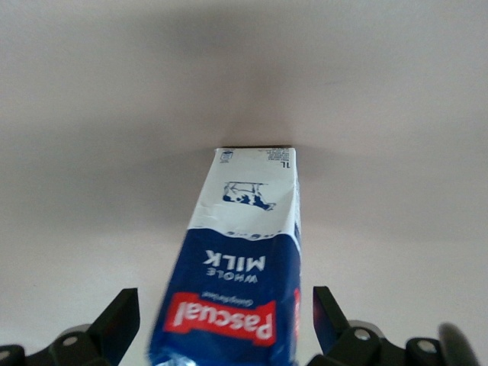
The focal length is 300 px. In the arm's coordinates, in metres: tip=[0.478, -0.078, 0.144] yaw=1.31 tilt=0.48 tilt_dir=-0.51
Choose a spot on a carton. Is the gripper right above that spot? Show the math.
Carton: pixel (235, 281)
Spot straight below the gripper: (226, 291)
Gap right in the picture ≈ 0.004 m
Gap up in the picture ≈ 0.004 m
Picture right, in the arm's axes = (cos(yaw), sin(yaw)) = (cos(1.31), sin(1.31)) = (0.258, 0.966)
Picture up, in the arm's axes = (-sin(yaw), cos(yaw)) = (-0.966, 0.258)
Move = gap right × picture right + gap up × picture up = 0.004 × (0.258, 0.966) + 0.004 × (-0.966, 0.258) = (-0.003, 0.005) m
New position = tip + move = (0.478, -0.078) + (-0.003, 0.005) = (0.475, -0.073) m
Length of the move = √((-0.003)² + 0.005²) = 0.006 m
Lined up (within 0.02 m)? 0.006 < 0.02, so yes
